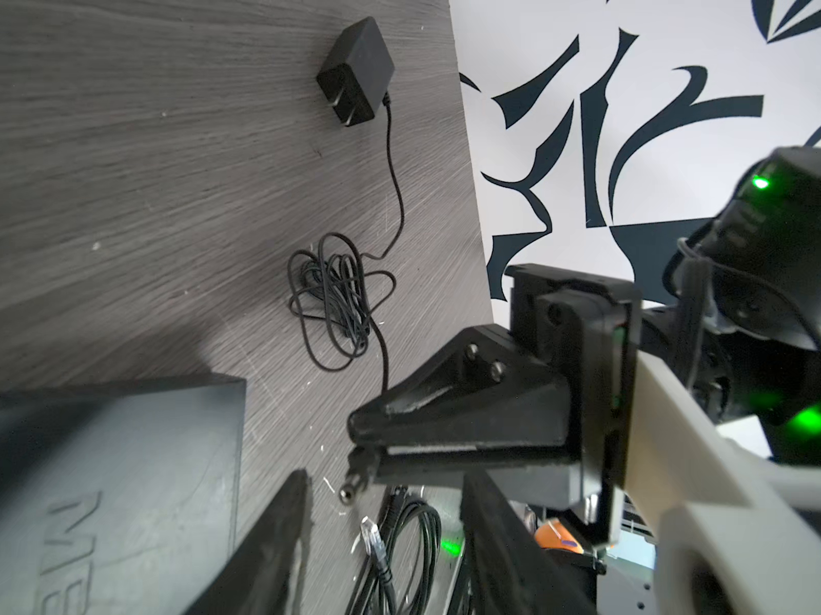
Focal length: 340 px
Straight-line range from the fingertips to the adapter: 20.7 centimetres.
